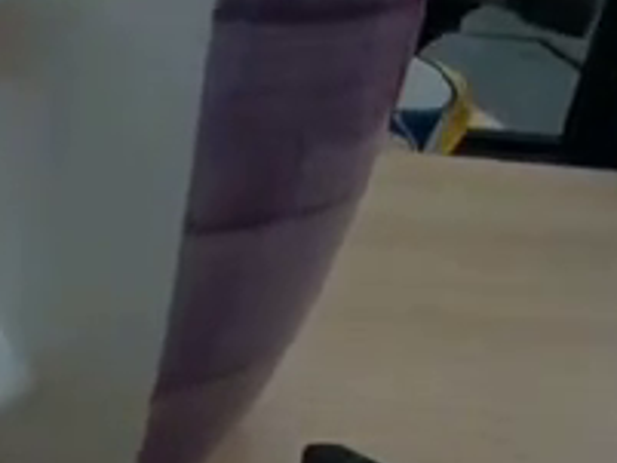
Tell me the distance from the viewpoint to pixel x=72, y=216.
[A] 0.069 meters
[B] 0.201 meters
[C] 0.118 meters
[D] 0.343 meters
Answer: [C]
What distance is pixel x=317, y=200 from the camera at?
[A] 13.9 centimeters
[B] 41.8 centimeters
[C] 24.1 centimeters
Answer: [A]
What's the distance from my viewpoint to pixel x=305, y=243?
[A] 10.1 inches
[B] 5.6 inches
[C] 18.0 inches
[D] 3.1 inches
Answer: [B]
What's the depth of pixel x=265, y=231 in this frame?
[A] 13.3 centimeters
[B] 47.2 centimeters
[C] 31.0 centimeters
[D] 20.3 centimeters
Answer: [A]
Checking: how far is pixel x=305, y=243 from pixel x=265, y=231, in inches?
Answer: 0.4 inches
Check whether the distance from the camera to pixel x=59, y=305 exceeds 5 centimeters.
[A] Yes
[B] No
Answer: [A]
